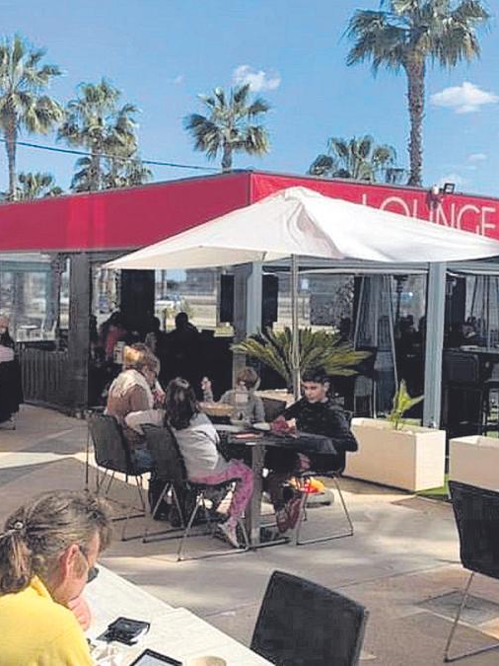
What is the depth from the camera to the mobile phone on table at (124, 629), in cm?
252.7
